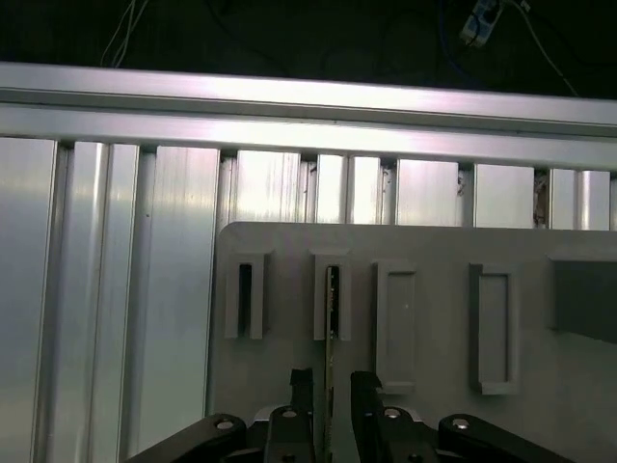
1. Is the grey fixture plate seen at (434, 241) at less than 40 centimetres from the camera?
yes
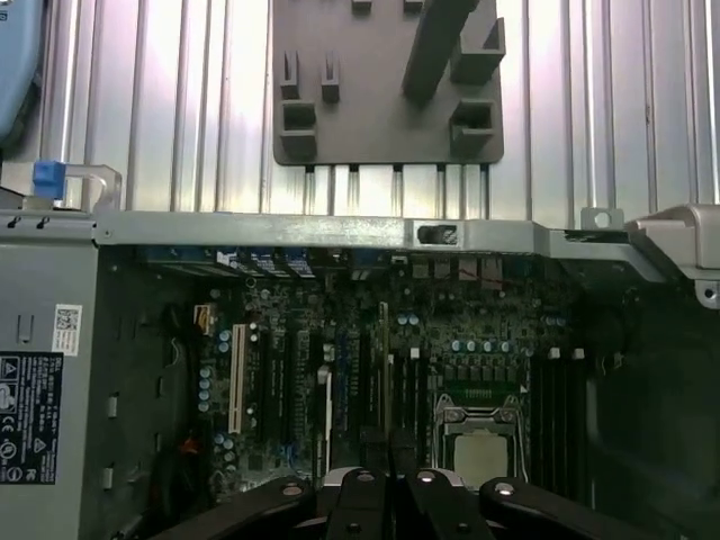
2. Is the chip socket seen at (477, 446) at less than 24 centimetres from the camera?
no
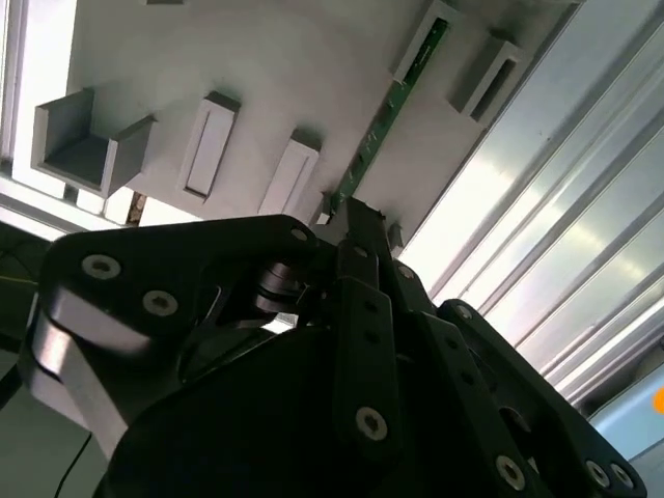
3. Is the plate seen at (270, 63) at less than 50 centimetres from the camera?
yes
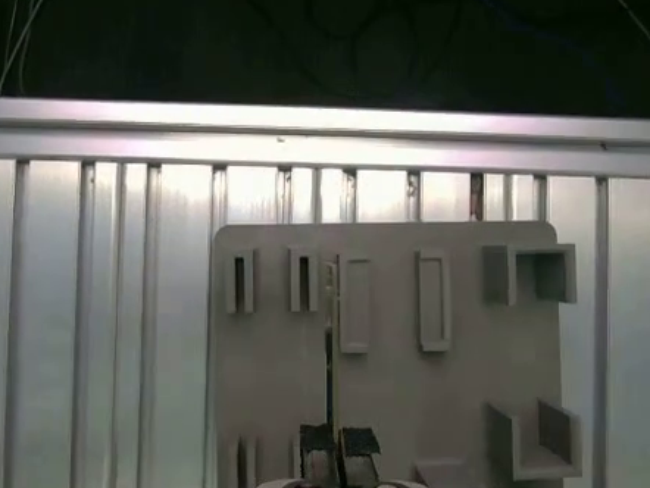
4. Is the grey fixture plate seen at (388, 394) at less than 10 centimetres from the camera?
no
